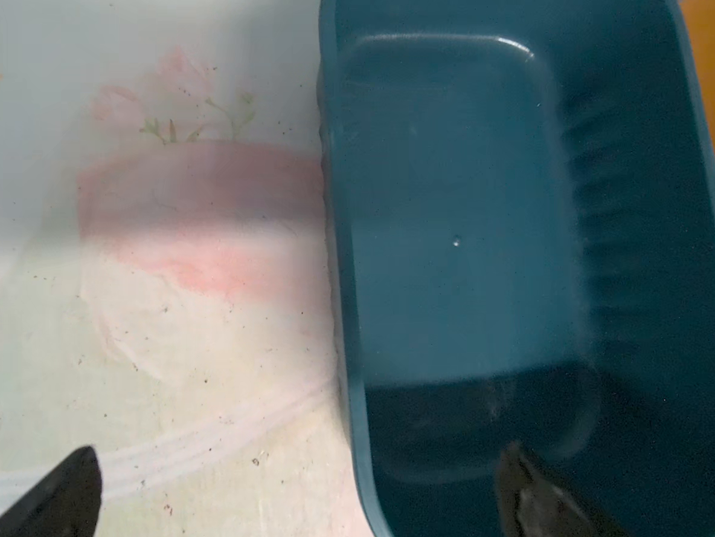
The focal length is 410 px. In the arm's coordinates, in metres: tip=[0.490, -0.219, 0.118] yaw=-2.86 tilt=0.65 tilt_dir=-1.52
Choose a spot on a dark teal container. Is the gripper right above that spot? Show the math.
Dark teal container: pixel (539, 305)
Spot straight below the gripper: (257, 373)
Offset right in the picture ~ 0.154 m
Offset up in the picture ~ 0.028 m
Picture right, in the arm's axes = (cos(yaw), sin(yaw)) = (cos(-2.86), sin(-2.86)) = (-0.961, -0.278)
Picture up, in the arm's axes = (-sin(yaw), cos(yaw)) = (0.278, -0.961)
Move = offset right * picture right + offset up * picture up = 0.154 * (-0.961, -0.278) + 0.028 * (0.278, -0.961) = (-0.140, -0.070) m
Target = tip + move = (0.490, -0.219) + (-0.140, -0.070) = (0.350, -0.289) m
Length of the move = sqrt((-0.140)**2 + (-0.070)**2) = 0.157 m
Lined up (within 0.02 m)? 0.157 >= 0.02, so no
